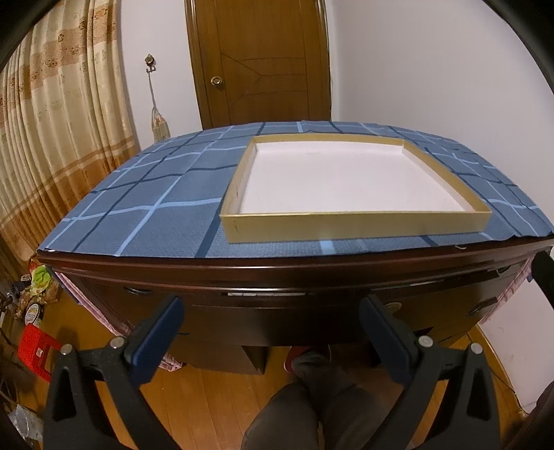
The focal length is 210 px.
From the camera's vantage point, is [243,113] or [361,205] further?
[243,113]

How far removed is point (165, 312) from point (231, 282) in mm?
77

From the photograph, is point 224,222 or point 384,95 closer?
point 224,222

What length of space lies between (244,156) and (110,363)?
266mm

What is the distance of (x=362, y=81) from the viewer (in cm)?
91.0

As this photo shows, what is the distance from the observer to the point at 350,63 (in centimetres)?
92.5

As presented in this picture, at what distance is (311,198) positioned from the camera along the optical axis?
0.214 metres

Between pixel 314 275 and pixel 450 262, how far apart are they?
12.7 centimetres

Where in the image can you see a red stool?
(35, 346)

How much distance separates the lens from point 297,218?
0.489 ft

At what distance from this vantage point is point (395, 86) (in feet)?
2.333

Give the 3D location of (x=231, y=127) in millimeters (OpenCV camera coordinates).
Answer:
(-118, -320, 562)

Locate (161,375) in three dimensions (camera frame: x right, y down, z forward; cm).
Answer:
(-49.9, 63.1, 72.1)

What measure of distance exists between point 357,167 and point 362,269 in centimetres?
18.7

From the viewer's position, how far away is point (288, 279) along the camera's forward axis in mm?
154

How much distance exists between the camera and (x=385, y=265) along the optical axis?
0.143 metres

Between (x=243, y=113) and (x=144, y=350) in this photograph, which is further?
(x=243, y=113)

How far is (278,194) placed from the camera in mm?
228
